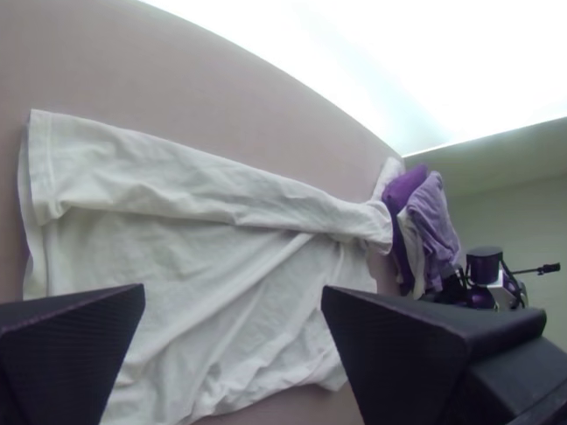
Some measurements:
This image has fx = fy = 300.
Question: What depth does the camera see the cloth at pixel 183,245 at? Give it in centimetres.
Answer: 30.8cm

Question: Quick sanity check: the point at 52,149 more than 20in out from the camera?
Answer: nope

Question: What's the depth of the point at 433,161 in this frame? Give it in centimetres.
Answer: 131.9cm

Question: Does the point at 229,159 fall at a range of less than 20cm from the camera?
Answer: nope

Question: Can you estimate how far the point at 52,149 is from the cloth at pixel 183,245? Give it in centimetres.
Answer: 16.8cm

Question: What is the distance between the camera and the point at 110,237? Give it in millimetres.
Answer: 251mm

